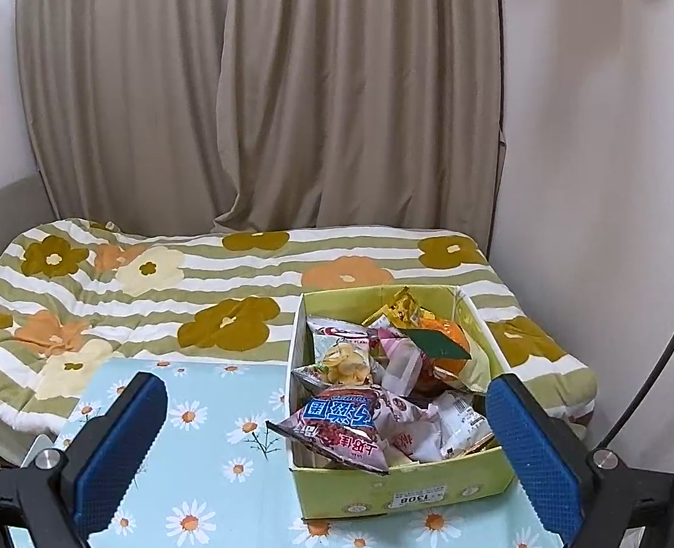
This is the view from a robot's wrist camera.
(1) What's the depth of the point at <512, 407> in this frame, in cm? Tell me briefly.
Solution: 9.9 cm from the camera.
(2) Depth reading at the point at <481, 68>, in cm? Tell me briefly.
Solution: The point at <481, 68> sits about 124.6 cm away.
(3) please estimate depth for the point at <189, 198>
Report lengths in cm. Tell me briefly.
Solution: Maybe 156.7 cm.
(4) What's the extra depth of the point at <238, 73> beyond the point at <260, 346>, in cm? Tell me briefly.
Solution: The point at <238, 73> is farther by 32.4 cm.
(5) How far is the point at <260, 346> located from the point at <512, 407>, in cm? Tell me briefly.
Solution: It's about 86.7 cm.
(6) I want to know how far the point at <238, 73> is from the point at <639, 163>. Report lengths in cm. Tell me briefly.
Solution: Around 132.9 cm, point to point.
